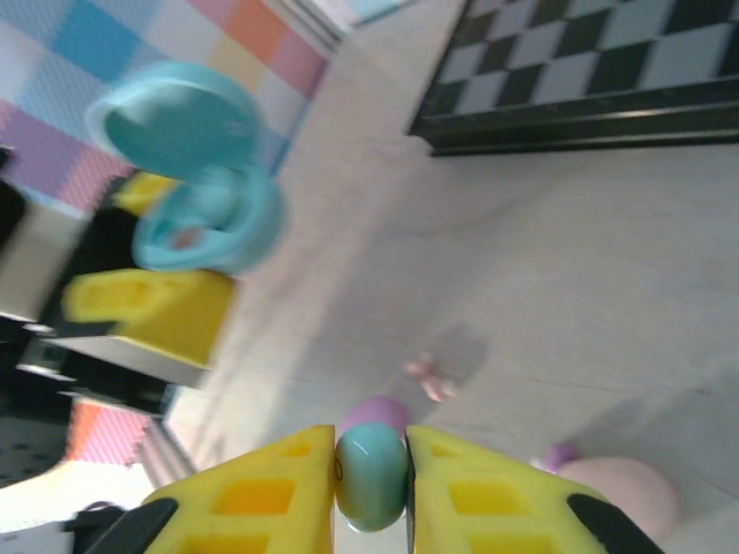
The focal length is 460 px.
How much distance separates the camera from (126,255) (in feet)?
0.665

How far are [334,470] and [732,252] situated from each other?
288mm

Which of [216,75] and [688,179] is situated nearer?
[216,75]

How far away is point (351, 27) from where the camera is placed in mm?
784

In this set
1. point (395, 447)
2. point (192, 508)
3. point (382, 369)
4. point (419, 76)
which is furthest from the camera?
point (419, 76)

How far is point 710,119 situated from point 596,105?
0.068 m

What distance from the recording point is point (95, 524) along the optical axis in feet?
1.341

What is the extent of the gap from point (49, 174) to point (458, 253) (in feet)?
1.827

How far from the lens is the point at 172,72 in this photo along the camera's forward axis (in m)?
0.128

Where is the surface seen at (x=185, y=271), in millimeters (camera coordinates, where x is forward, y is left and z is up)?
(144, 57, 2)

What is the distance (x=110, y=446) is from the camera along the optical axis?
0.706m

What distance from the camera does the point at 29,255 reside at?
0.183 metres

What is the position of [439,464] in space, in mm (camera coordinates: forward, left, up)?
(72, -12, -30)

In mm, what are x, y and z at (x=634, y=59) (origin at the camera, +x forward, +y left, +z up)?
(307, -185, 150)

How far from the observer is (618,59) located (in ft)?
1.038

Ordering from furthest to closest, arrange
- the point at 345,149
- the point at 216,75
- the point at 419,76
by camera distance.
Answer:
1. the point at 345,149
2. the point at 419,76
3. the point at 216,75

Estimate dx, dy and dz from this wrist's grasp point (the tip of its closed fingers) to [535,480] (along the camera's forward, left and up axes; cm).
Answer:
(-2.6, -2.4, 0.5)

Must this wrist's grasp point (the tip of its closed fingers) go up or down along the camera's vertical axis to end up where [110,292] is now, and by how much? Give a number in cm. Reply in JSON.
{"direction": "up", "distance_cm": 3.0}

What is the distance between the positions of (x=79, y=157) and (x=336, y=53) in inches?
17.10

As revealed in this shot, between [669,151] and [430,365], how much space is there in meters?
0.232

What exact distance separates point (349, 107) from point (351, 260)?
0.269 meters

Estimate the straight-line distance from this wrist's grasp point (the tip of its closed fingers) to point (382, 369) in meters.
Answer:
0.329

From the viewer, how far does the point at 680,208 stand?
29.0 centimetres

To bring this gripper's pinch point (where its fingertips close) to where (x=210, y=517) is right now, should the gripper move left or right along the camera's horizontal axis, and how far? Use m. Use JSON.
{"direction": "left", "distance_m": 0.022}

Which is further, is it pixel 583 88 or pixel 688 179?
pixel 583 88

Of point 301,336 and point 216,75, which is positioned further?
point 301,336

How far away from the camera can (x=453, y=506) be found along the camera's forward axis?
0.062m
